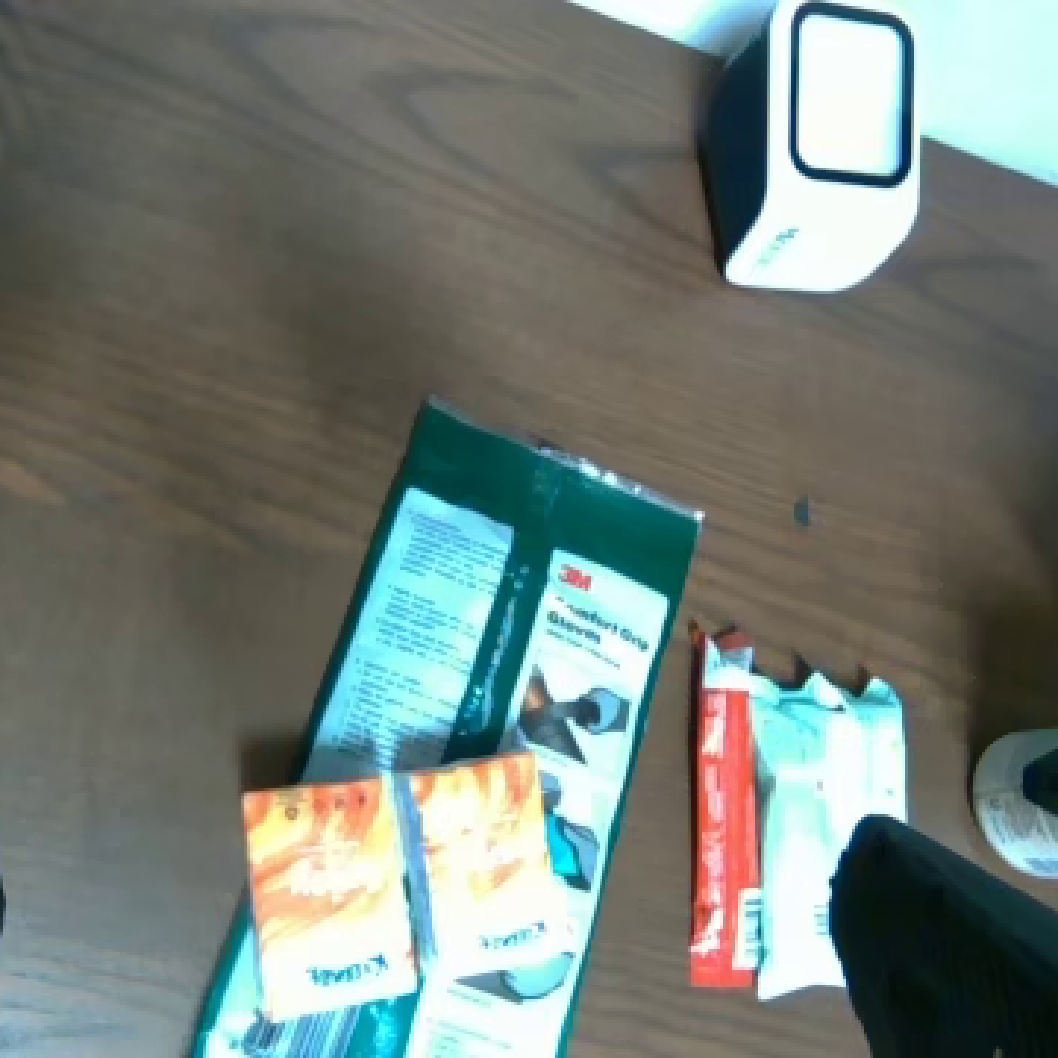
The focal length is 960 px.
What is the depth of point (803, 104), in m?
0.451
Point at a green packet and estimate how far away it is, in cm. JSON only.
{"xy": [504, 636], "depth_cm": 40.6}
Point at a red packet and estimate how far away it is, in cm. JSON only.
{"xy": [727, 915], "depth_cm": 39.6}
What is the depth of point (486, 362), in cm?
45.1
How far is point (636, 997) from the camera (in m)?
0.387
